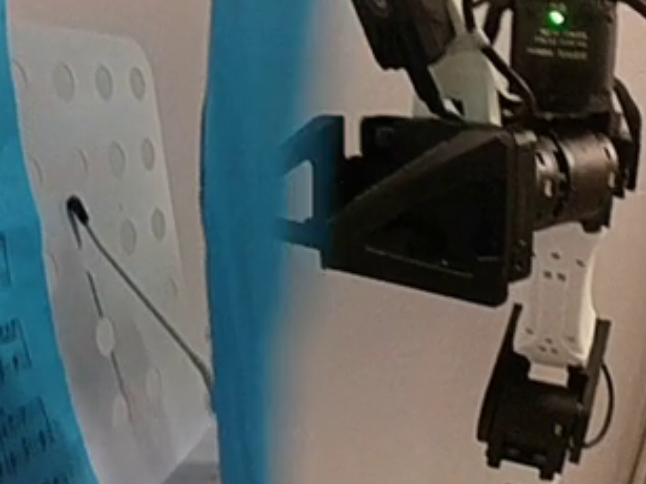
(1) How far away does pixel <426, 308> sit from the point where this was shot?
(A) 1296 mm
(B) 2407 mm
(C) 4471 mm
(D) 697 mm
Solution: (D)
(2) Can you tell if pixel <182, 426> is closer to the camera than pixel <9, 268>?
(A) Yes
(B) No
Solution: (B)
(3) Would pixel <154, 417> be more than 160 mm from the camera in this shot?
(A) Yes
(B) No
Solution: (A)
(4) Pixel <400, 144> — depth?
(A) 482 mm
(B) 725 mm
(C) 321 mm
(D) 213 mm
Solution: (C)
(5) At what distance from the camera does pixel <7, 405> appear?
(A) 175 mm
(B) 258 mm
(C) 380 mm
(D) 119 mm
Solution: (B)
